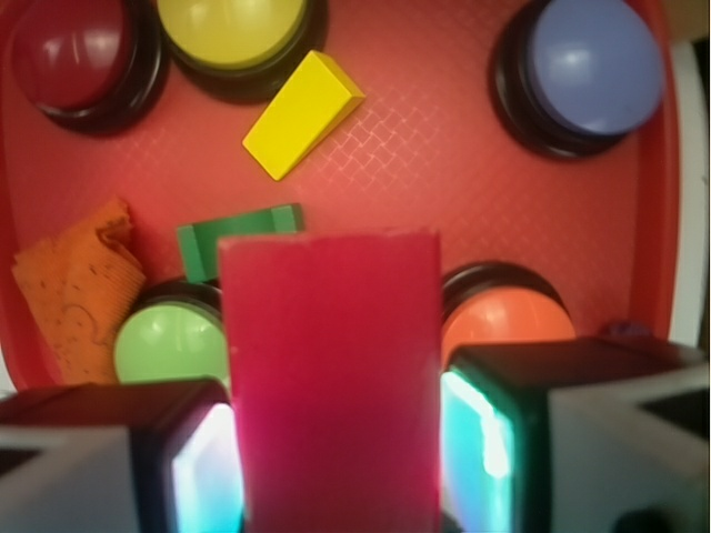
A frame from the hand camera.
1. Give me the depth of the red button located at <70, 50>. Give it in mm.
roughly 163 millimeters
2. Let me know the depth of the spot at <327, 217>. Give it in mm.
roughly 203 millimeters
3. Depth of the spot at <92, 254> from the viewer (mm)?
roughly 166 millimeters
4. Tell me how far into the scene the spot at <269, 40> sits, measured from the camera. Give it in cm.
roughly 15.9 centimeters
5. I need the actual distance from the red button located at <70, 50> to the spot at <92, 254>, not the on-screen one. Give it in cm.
roughly 10.1 centimeters
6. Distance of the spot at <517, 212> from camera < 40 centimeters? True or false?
true
